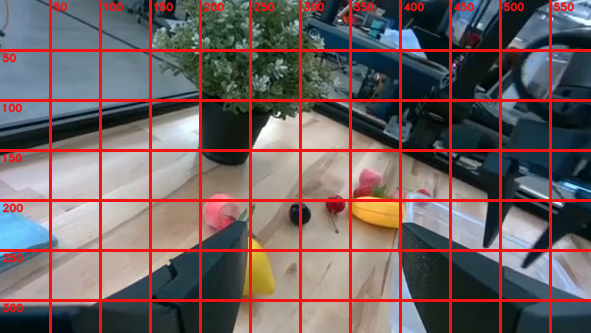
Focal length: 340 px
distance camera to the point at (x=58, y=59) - 2463 mm.
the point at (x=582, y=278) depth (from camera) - 511 mm.
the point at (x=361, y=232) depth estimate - 428 mm.
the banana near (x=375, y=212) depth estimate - 433 mm.
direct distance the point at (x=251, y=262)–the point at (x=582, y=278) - 540 mm.
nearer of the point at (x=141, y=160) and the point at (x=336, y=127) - The point at (x=141, y=160).
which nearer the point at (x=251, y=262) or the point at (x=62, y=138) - The point at (x=251, y=262).
